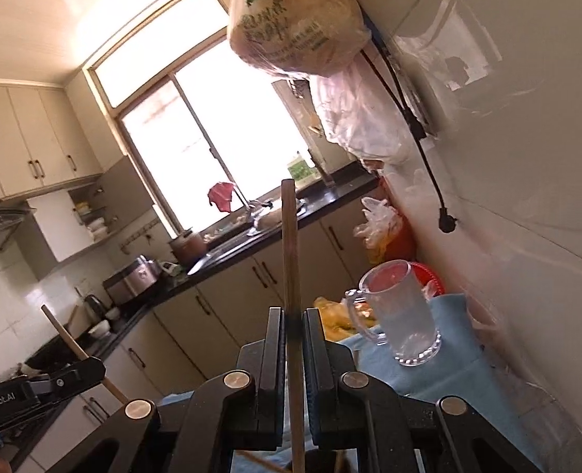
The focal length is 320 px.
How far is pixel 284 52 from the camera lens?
1.437 ft

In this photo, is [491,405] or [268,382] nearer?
[268,382]

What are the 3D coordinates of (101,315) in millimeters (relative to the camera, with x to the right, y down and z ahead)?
(-1188, 500, 1692)

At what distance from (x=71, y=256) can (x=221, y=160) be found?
1152 mm

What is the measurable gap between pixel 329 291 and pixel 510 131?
1348mm

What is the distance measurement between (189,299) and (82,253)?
914 millimetres

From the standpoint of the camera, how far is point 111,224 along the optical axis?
2.103 m

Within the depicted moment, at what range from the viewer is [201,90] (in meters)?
1.917

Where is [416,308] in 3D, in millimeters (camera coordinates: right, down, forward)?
(175, 100, 410)

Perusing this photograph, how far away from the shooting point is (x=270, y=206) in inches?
67.27

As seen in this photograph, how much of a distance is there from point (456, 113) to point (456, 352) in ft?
1.100

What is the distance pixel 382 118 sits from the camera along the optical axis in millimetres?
564

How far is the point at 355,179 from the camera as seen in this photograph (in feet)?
5.088

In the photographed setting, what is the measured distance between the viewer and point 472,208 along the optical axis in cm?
47.1

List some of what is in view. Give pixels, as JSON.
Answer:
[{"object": "clear glass mug", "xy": [403, 317]}]

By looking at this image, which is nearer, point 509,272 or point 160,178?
point 509,272

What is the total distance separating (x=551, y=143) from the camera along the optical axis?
19.7 centimetres

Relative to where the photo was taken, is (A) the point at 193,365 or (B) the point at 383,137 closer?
(B) the point at 383,137
